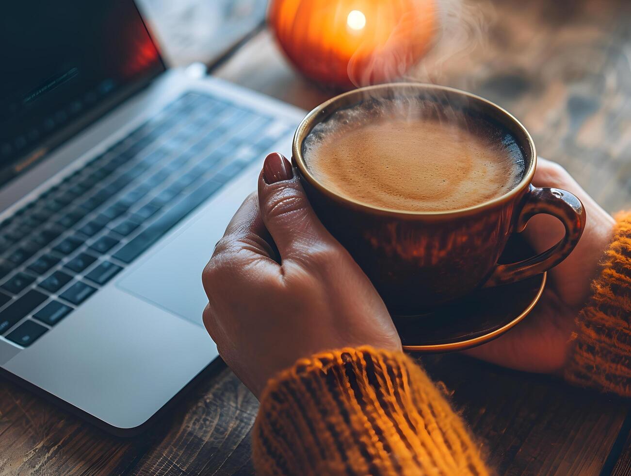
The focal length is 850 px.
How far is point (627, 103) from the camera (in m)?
0.605
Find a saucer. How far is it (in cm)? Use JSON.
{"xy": [475, 312], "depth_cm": 39.0}
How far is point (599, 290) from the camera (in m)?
0.408
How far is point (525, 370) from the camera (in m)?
0.417
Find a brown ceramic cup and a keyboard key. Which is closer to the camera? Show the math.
Brown ceramic cup: at (438, 237), depth ≈ 35.1 cm
Keyboard key: at (167, 222), depth ≈ 50.1 cm
Comparison: 35.1 < 50.1
Closer: brown ceramic cup
